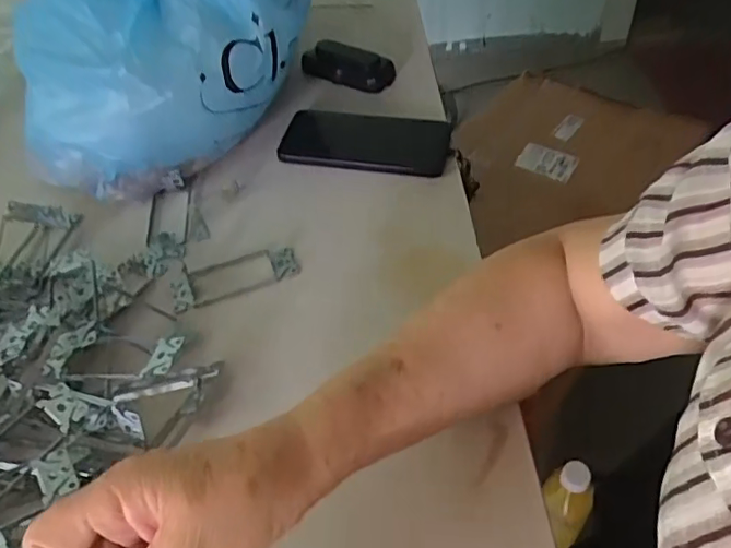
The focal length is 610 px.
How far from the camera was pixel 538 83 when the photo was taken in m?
1.187

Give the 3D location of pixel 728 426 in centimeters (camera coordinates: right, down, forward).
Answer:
(15.3, 6.4, 25.2)

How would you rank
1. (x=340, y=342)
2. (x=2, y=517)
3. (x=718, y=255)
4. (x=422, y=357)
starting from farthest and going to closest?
(x=340, y=342) > (x=2, y=517) > (x=422, y=357) > (x=718, y=255)

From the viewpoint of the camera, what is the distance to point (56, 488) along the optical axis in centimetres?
38.2

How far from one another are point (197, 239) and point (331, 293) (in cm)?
13.8

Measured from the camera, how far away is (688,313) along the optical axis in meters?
0.313

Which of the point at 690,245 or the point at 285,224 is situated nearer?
the point at 690,245

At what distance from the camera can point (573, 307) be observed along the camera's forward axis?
39.1 cm

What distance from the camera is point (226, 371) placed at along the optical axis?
469 mm

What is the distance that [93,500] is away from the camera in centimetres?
28.2

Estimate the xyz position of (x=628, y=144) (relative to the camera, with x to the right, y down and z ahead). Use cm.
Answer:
(45.3, -22.2, 103.6)

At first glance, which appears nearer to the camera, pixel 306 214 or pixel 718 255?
pixel 718 255

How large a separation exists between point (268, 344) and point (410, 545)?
190 millimetres

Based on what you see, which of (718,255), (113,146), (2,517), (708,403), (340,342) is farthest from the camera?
(113,146)

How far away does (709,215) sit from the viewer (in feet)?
0.970

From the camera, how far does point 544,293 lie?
382 millimetres

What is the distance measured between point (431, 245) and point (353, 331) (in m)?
0.103

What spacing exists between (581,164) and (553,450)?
49.1 cm

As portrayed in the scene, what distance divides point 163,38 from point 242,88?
7.6cm

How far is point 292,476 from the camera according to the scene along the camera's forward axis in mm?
290

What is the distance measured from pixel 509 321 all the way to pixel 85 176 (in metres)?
0.417

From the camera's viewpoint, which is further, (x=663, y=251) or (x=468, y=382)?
(x=468, y=382)

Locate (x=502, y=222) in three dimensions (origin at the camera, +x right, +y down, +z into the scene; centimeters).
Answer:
(24.2, -9.2, 107.4)
